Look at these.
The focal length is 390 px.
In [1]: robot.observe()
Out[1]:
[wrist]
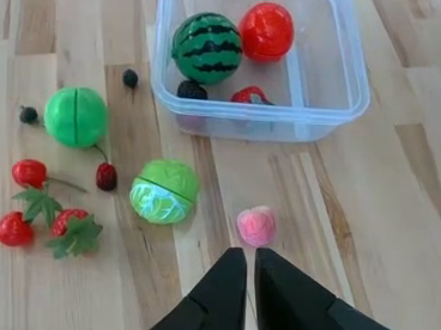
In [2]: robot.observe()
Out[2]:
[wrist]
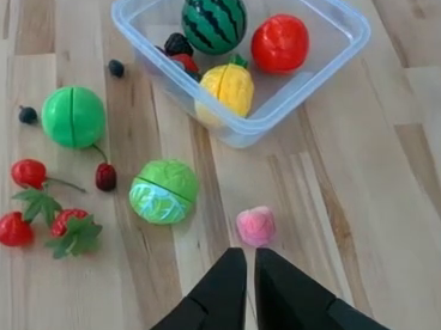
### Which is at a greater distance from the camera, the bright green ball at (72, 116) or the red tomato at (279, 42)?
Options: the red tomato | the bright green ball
the red tomato

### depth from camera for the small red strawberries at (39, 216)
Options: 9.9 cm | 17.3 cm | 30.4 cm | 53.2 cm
30.4 cm

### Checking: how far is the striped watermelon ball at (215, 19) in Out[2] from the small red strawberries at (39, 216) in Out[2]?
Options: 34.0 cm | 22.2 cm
22.2 cm

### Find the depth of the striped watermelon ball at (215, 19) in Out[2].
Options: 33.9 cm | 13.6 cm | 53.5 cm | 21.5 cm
33.9 cm

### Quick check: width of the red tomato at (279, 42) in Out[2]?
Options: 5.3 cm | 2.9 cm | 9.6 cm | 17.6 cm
5.3 cm

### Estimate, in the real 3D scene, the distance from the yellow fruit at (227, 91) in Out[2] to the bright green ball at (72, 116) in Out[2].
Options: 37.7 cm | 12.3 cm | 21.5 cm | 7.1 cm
12.3 cm

